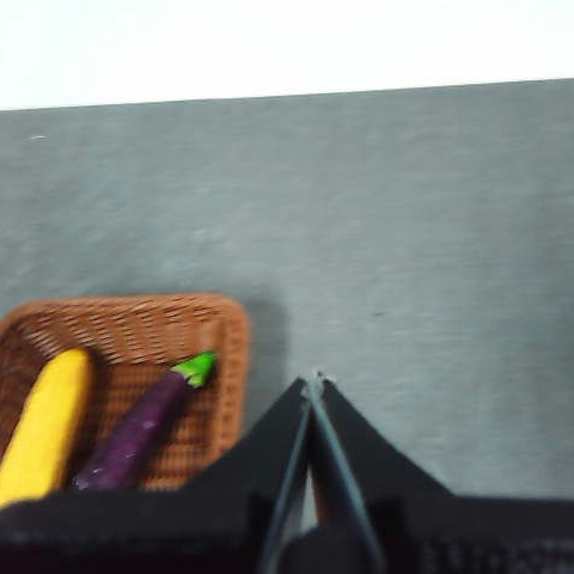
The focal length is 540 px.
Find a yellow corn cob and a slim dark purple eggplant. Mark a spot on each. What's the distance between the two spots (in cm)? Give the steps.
Yellow corn cob: at (34, 465), depth ≈ 35.4 cm
Slim dark purple eggplant: at (115, 465), depth ≈ 35.1 cm
Gap across the image ≈ 5.4 cm
Depth gap = 35.4 - 35.1 = 0.3 cm
Total distance = sqrt(gap across the image^2 + depth gap^2) = sqrt(5.4^2 + 0.3^2) = 5.4 cm
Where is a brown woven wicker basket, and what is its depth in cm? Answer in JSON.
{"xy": [136, 335], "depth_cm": 41.2}
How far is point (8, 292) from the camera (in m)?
0.49
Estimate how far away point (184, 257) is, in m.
0.50
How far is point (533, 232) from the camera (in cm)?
48.4
